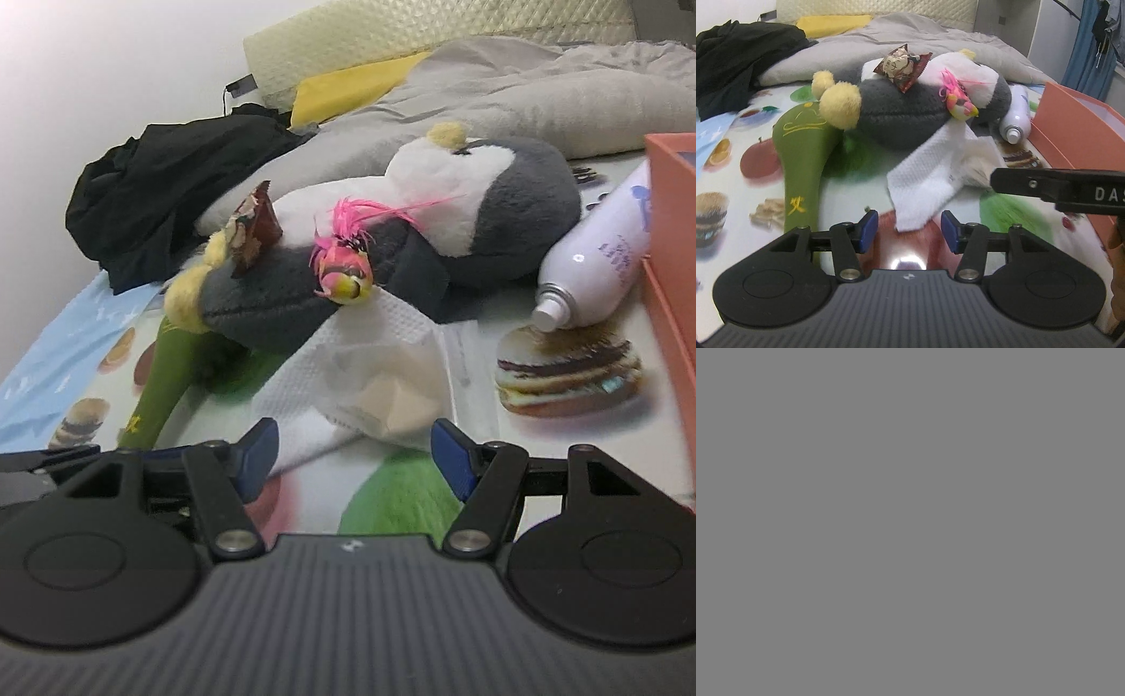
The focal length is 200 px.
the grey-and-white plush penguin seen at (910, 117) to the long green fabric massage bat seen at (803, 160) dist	117 millimeters.
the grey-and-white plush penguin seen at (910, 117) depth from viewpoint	195 millimeters.
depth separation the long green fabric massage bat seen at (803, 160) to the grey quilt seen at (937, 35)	555 millimeters.
